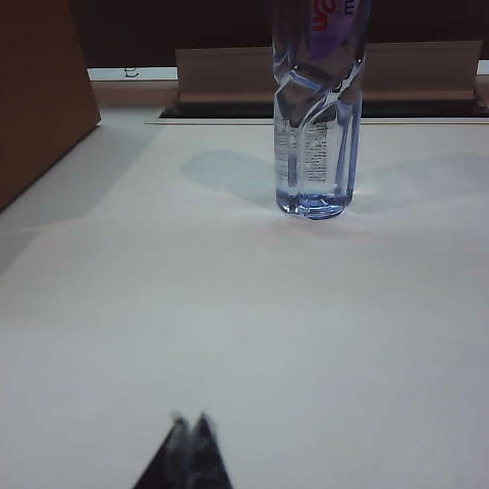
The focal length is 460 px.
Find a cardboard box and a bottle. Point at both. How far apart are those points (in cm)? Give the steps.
Cardboard box: pixel (0, 97), depth ≈ 38.9 cm
Bottle: pixel (319, 35), depth ≈ 28.2 cm
Gap in the image plane ≈ 24.8 cm
Depth gap = 38.9 - 28.2 = 10.7 cm
Straight-line distance = sqrt(gap in the image plane^2 + depth gap^2) = sqrt(24.8^2 + 10.7^2) = 27.0 cm
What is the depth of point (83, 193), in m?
0.423
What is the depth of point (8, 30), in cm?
39.3
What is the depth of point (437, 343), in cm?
25.8
